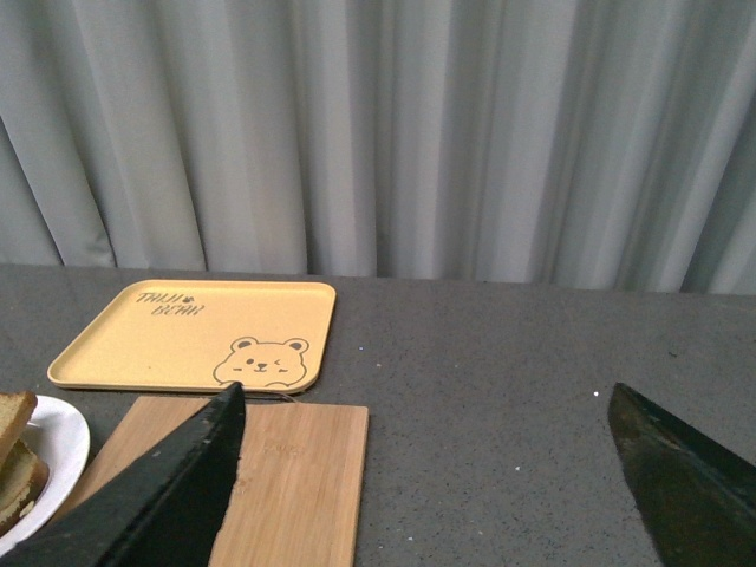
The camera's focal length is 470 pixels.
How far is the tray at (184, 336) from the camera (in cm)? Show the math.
Actual size ≈ 30.5 cm
Edges: (80, 333), (326, 338)
Apparent size = √((326 - 80)² + (338 - 333)²) = 246 px
Distance from the camera = focal length · actual size / apparent size = 470 · 30.5 / 246 = 58.3 cm
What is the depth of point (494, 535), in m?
0.36
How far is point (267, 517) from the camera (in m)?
0.36
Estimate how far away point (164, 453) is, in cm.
7.6
